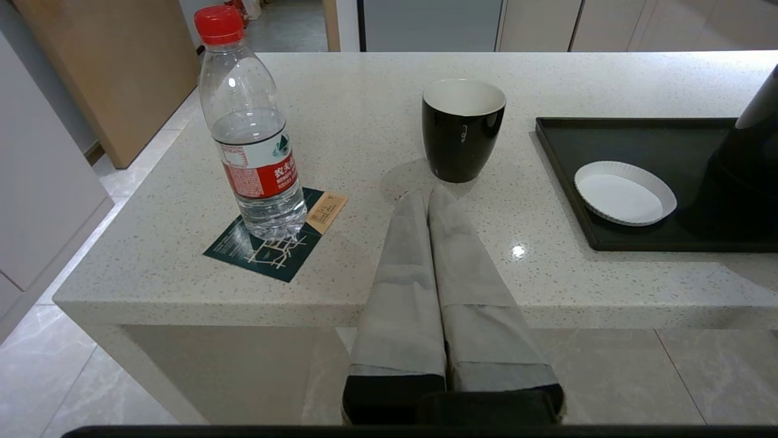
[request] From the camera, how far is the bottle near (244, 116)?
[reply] Approximately 307 mm.
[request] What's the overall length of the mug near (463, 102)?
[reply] Approximately 121 mm.
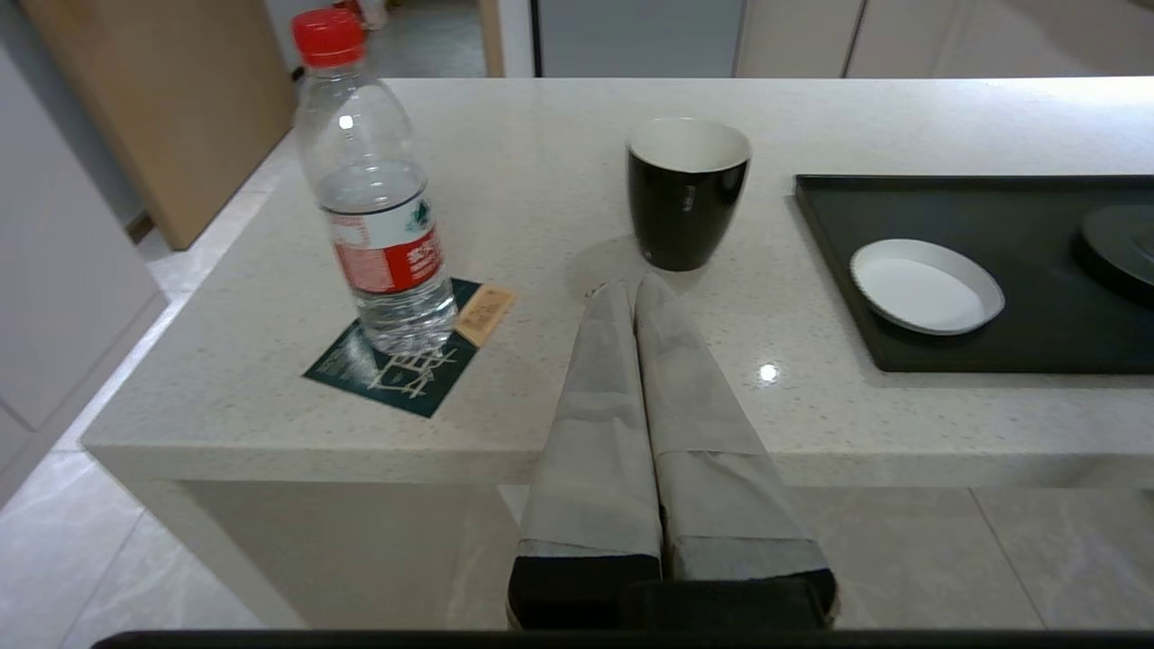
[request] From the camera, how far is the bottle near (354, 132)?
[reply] Approximately 300 mm.
